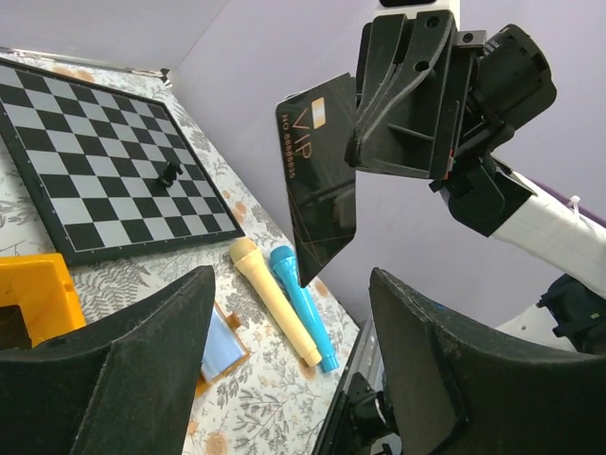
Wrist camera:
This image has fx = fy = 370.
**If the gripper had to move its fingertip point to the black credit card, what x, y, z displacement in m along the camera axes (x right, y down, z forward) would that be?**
(0.010, -0.062, -0.003)

